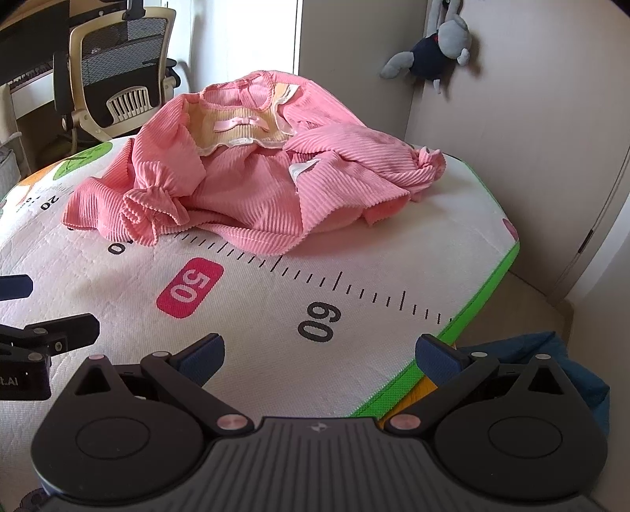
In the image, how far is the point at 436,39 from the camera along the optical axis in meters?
0.670

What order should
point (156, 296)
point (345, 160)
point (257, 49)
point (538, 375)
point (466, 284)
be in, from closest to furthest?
point (538, 375) < point (156, 296) < point (466, 284) < point (345, 160) < point (257, 49)

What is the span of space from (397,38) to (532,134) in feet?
1.816

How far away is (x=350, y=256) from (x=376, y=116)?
89.0 cm

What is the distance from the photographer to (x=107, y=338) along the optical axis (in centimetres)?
15.6

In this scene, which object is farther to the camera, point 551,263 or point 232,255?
point 551,263

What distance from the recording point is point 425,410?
6.0cm

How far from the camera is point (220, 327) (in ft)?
0.566

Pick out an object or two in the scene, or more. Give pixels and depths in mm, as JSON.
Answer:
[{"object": "grey stuffed toy", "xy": [441, 47], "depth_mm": 673}, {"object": "office chair", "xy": [118, 71], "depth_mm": 726}]

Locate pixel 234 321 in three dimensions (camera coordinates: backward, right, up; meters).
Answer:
(-0.177, -0.054, -0.035)

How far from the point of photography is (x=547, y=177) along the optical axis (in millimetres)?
726

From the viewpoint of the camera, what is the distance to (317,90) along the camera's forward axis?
1.083 feet

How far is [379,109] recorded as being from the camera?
0.909 metres

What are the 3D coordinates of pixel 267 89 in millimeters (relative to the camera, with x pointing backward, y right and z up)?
(-352, -75, 250)

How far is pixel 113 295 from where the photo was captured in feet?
0.599

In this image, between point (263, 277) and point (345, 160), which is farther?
point (345, 160)

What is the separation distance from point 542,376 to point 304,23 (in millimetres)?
795

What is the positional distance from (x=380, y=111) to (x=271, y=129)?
28.43 inches
